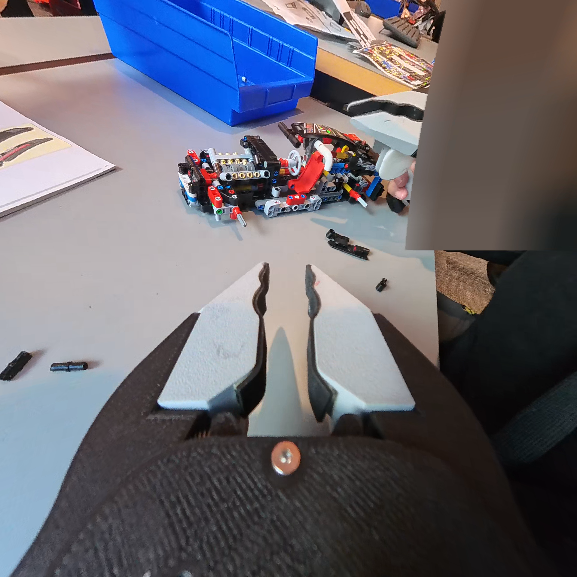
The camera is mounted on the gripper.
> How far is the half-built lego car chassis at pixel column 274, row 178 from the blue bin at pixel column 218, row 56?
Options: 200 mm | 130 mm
200 mm
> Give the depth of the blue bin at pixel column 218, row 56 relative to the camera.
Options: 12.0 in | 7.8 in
12.0 in
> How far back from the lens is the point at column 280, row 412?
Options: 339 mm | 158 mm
158 mm
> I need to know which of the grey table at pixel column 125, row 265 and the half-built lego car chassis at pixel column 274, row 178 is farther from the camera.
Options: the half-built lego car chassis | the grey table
the half-built lego car chassis
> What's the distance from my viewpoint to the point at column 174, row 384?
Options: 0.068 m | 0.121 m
0.068 m
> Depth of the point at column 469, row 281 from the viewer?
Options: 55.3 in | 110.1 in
55.3 in
